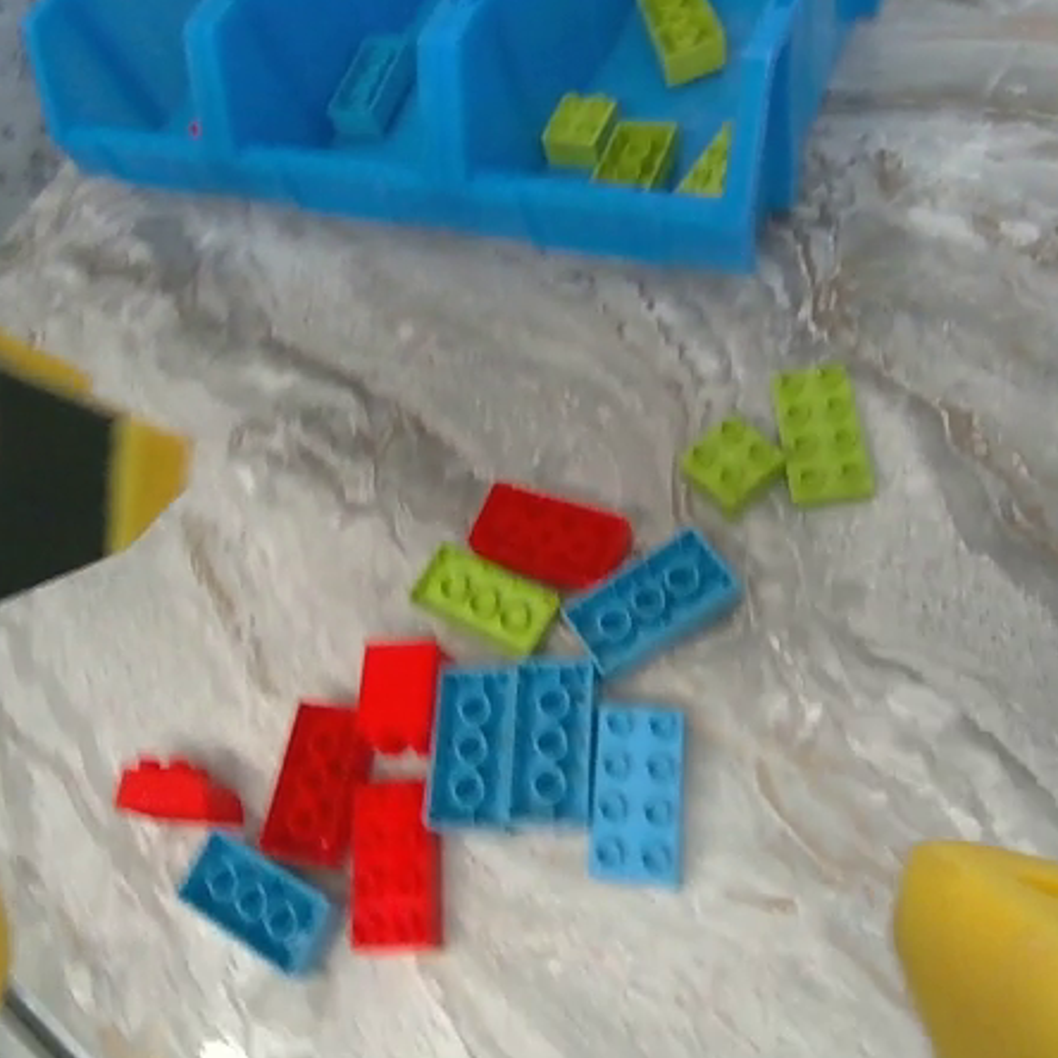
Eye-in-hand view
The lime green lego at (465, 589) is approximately 3.1 centimeters in width.
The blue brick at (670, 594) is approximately 3.6 centimeters in width.
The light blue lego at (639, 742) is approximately 3.2 centimeters in width.
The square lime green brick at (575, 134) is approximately 3.6 centimeters in width.
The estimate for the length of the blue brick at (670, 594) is 6.3 centimeters.
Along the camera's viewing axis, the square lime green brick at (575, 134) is 49.2 centimeters out.
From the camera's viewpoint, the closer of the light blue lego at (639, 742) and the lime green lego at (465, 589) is the light blue lego.
